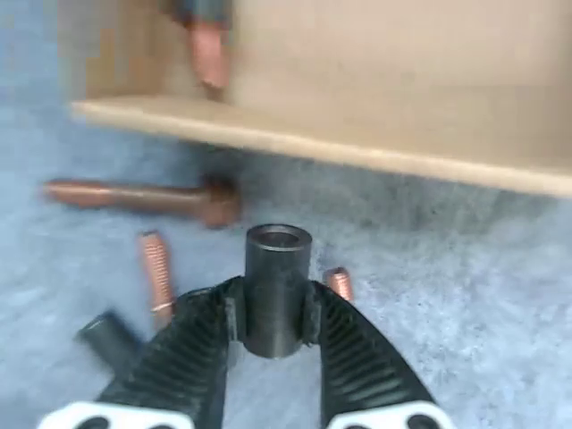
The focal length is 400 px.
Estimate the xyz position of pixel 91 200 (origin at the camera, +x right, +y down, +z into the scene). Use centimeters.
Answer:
(-7.6, -0.5, 15.1)

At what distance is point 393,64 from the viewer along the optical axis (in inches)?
5.09

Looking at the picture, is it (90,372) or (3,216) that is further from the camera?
(90,372)

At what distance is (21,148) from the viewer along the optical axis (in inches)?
6.08

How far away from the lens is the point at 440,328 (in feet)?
0.524

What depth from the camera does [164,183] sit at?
153 mm

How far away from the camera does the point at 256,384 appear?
178mm

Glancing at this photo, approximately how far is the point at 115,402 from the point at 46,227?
11.5 centimetres

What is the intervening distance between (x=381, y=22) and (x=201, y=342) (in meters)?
0.107

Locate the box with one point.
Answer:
[322, 147]

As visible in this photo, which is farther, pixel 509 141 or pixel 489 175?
pixel 509 141

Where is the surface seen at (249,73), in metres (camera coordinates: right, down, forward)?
(-0.015, -0.047, 0.134)

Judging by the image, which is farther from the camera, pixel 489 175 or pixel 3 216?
pixel 3 216

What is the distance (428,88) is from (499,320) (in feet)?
0.303

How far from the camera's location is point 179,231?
15.9 centimetres

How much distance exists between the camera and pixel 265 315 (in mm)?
113

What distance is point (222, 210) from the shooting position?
0.139 meters
